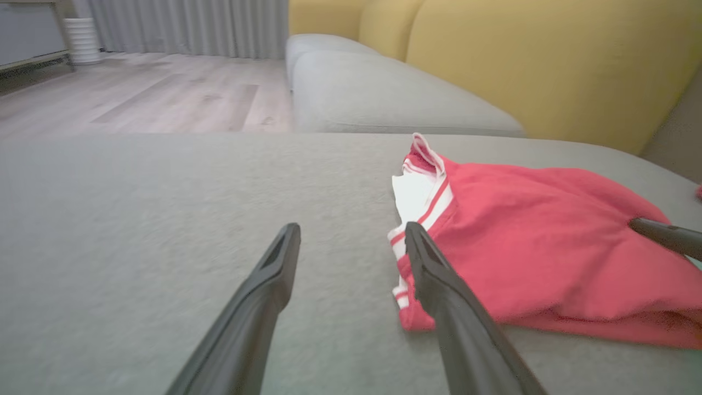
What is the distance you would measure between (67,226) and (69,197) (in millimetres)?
45

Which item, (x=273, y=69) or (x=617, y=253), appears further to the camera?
(x=273, y=69)

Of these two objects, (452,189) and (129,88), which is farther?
(129,88)

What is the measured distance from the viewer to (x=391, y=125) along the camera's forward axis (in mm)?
576

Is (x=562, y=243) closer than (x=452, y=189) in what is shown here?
Yes

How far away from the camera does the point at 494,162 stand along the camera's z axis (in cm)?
32.4

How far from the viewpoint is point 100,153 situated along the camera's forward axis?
10.92 inches

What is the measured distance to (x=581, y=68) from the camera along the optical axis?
0.58m

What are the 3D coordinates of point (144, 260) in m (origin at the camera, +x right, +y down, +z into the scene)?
(-0.130, 0.032, 0.165)

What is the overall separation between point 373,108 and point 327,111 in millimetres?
101

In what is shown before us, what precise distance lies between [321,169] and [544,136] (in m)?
0.68

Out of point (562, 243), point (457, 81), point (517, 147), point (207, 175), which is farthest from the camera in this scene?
point (457, 81)

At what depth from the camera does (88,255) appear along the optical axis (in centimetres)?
16.4

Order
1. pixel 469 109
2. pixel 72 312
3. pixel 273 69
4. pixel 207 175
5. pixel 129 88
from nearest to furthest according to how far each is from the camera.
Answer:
pixel 72 312
pixel 207 175
pixel 469 109
pixel 129 88
pixel 273 69

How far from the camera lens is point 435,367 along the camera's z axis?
13.4 centimetres

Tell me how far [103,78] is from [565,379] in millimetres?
2825

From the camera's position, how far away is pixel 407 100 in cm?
65.3

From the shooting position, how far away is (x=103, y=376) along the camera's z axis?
115mm

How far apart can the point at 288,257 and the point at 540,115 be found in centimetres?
82.6

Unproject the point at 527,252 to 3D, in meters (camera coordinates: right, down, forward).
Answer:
(0.116, 0.028, 0.174)

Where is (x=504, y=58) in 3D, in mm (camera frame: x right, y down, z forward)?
(461, -455, 790)

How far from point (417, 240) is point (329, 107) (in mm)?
572

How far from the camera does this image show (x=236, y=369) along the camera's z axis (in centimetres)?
5.5
